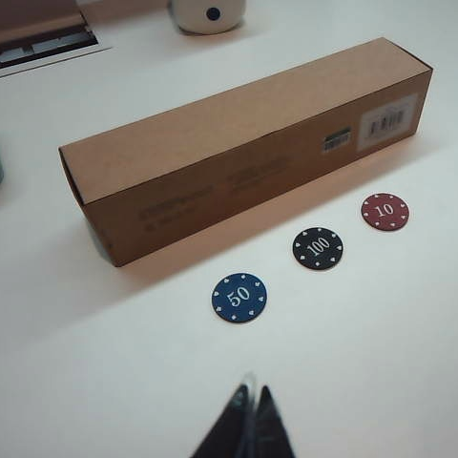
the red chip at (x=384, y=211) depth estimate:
351 millimeters.
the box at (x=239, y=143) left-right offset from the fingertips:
31 millimeters to the left.
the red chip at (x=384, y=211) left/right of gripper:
Right.
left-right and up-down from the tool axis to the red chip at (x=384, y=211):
80 millimeters to the right, 77 millimeters down.
